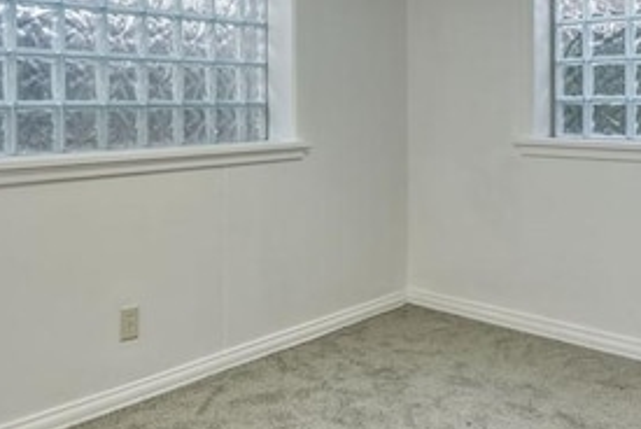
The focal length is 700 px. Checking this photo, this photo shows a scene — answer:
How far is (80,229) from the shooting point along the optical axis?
2667 millimetres

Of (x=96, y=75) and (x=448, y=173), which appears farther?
(x=448, y=173)

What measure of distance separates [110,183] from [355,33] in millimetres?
1769

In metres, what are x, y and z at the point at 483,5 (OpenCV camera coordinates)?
(0.90, -1.17, 3.91)

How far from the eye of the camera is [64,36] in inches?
102

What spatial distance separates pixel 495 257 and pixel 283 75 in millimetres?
1574

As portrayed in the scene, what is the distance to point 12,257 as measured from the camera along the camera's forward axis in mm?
2466

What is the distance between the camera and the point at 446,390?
3.18 metres

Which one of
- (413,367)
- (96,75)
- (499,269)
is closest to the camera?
(96,75)

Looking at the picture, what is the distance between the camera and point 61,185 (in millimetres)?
2577

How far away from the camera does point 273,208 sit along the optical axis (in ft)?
11.5

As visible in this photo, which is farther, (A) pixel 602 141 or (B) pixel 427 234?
(B) pixel 427 234

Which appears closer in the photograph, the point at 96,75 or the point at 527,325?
the point at 96,75

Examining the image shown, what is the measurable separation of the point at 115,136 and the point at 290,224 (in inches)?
43.4

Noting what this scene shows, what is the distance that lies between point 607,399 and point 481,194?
4.22 ft

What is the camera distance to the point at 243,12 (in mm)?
3372

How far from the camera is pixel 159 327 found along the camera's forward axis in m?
3.02

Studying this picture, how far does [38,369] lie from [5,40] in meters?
1.22

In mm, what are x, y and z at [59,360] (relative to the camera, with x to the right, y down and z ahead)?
(-993, 541, 2664)

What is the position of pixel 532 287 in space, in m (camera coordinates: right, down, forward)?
(1.09, 0.35, 4.00)

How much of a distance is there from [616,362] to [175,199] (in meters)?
2.19

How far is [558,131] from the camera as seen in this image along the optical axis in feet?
12.8

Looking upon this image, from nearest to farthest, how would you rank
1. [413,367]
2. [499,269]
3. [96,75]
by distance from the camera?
[96,75]
[413,367]
[499,269]
